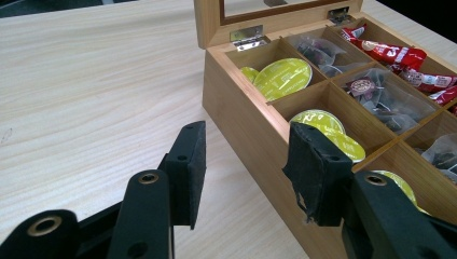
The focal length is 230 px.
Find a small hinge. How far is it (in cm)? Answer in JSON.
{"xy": [248, 38], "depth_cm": 22.6}
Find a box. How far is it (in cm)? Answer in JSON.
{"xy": [251, 119], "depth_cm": 18.2}
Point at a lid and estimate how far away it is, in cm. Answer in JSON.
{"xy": [218, 22], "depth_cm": 20.3}
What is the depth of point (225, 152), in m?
0.23
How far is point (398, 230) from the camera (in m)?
0.05
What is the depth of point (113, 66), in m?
0.29
